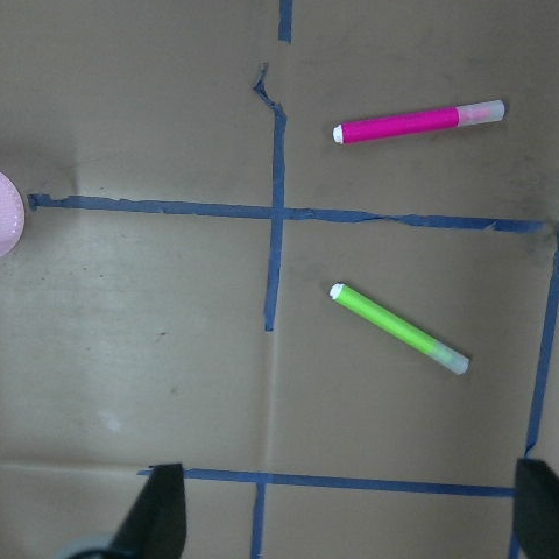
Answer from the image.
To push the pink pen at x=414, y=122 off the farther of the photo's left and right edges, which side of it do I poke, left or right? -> right
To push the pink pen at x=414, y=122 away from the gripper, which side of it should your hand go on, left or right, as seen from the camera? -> left
